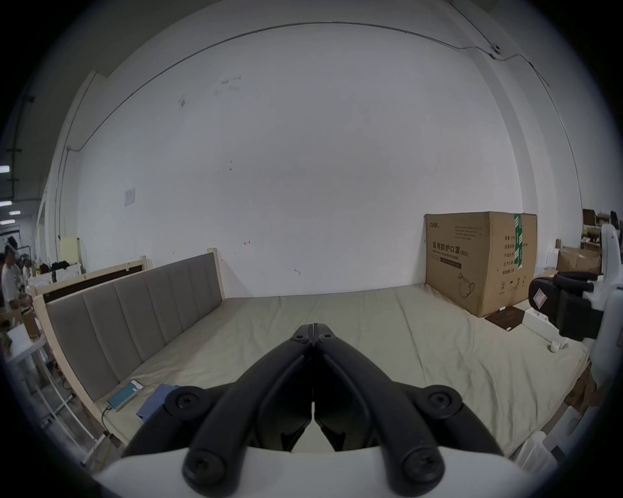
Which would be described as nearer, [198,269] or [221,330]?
[221,330]

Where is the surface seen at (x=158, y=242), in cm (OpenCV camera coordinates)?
(-135.7, -6.9, 127.1)

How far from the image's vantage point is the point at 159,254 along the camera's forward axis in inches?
50.54

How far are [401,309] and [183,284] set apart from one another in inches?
45.75

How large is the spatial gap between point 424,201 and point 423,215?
101 millimetres

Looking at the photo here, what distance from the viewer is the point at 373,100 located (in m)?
1.037

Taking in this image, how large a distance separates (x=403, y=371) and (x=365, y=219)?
36.53 inches

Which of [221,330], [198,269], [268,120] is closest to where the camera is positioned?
[221,330]

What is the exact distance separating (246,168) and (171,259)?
992mm

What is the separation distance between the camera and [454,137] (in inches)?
39.76

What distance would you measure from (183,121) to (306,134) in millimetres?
1177

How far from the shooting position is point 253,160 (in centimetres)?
115.3

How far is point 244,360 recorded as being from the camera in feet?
1.881

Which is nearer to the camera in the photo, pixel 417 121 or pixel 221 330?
pixel 221 330

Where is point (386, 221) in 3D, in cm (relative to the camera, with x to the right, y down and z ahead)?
(49.8, -19.1, 116.2)

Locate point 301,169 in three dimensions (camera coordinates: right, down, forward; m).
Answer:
(-0.067, -0.535, 1.147)

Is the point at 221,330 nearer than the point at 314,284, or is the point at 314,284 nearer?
the point at 221,330

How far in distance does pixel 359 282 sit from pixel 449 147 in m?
1.282

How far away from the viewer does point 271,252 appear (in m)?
1.228

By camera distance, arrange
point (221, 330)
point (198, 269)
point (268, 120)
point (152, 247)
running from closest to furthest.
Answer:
1. point (221, 330)
2. point (198, 269)
3. point (268, 120)
4. point (152, 247)

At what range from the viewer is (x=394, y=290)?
44.53 inches

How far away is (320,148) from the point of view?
3.676 feet

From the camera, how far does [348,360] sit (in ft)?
0.228
